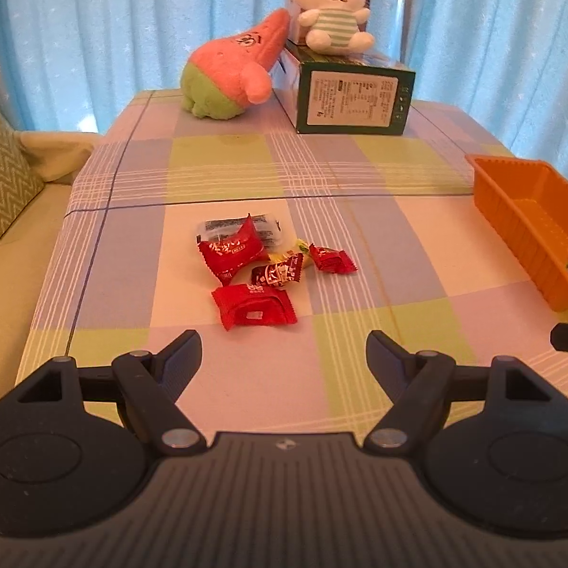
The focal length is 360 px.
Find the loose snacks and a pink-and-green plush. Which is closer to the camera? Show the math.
Loose snacks: at (264, 268), depth ≈ 33.6 cm
Pink-and-green plush: at (233, 73), depth ≈ 52.7 cm
Depths: 33.6 < 52.7
Closer: loose snacks
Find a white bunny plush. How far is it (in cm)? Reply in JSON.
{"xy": [333, 11], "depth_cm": 46.3}
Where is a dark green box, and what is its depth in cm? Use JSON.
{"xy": [354, 99], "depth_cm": 53.9}
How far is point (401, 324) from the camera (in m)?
0.315
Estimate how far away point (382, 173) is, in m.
0.498
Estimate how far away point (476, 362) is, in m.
0.286
